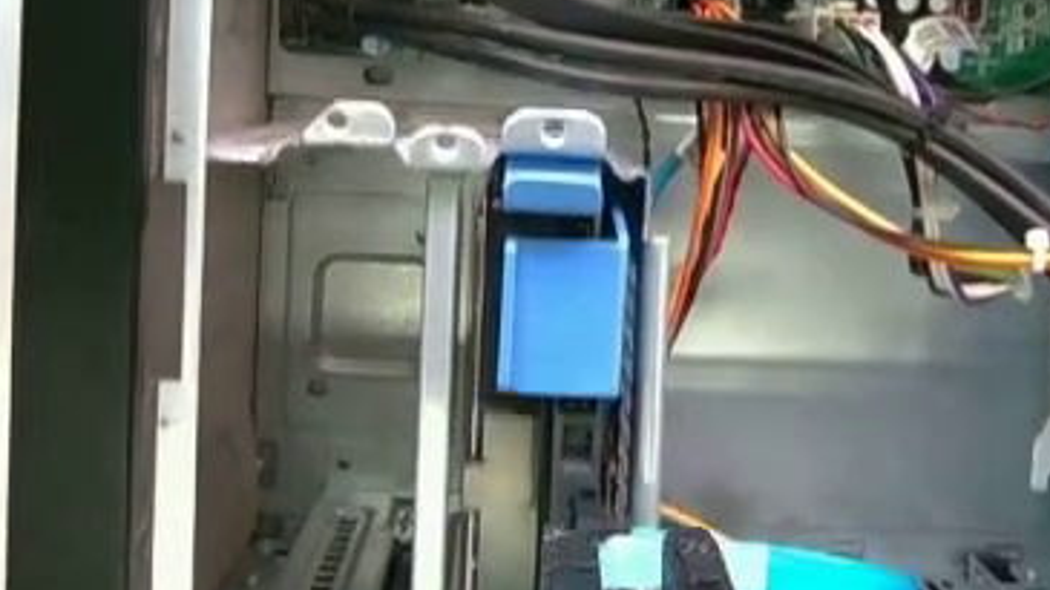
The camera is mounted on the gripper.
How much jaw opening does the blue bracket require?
I'd say 2.2 cm.
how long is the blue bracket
4.1 cm or so.
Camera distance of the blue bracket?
19.2 cm.
